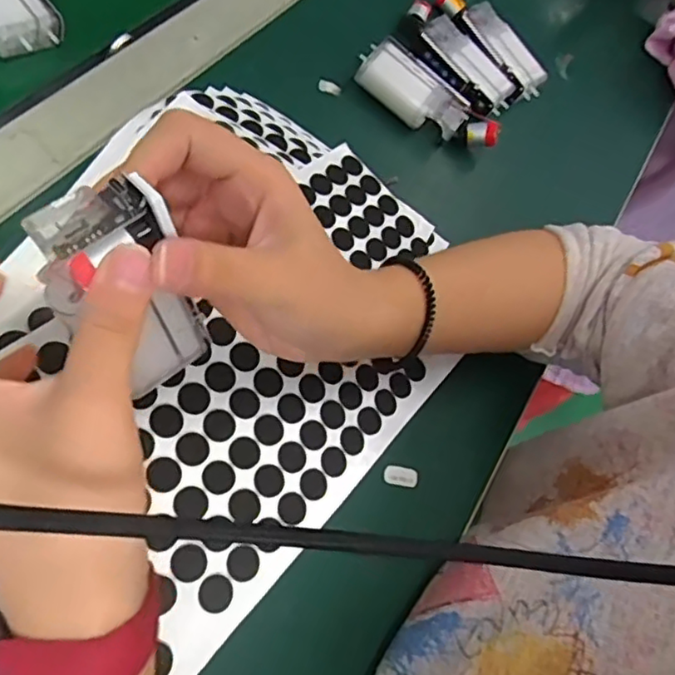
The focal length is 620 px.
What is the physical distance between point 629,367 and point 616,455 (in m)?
0.044

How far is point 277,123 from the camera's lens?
0.392m

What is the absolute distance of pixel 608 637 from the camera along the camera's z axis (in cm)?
22.0

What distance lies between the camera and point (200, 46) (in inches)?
16.01

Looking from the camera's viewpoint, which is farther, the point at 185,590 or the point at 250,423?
the point at 250,423

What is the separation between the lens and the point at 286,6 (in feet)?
1.446

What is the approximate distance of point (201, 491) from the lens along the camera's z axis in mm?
267

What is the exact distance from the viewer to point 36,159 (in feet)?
1.093

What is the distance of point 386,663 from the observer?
0.943 ft

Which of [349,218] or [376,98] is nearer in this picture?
[349,218]

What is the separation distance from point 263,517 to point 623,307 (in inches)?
8.04

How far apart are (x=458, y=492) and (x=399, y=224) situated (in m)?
0.189

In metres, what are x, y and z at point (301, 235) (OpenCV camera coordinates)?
(-0.013, -0.037, 0.223)

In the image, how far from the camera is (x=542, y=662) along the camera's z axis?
23.4cm

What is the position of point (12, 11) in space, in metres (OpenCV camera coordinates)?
(-0.177, -0.178, 0.336)

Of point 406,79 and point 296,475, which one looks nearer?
point 296,475

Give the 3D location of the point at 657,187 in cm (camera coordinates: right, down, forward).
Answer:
(38.4, -18.0, 73.8)

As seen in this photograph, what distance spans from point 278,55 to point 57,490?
0.359 m

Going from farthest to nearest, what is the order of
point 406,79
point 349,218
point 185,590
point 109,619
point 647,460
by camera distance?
point 406,79
point 349,218
point 647,460
point 185,590
point 109,619

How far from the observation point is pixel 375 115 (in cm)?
44.2

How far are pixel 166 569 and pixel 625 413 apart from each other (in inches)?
8.65

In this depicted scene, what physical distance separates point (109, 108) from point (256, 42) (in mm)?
118

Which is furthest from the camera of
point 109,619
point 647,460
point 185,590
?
point 647,460
